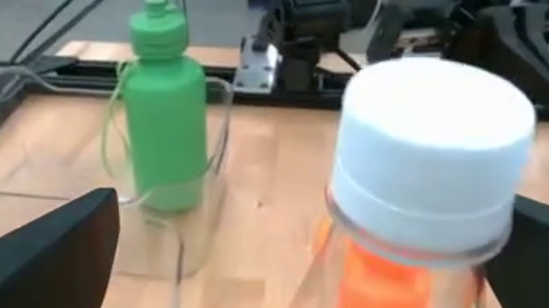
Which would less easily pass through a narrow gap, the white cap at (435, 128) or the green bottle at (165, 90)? the green bottle
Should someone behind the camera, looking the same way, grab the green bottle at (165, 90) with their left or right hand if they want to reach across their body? right
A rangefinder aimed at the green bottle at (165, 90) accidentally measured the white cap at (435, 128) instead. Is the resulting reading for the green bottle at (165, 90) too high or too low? too low
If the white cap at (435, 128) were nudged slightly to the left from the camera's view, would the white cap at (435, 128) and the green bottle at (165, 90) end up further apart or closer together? closer together
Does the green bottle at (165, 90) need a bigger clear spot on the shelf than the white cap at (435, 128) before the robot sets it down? yes
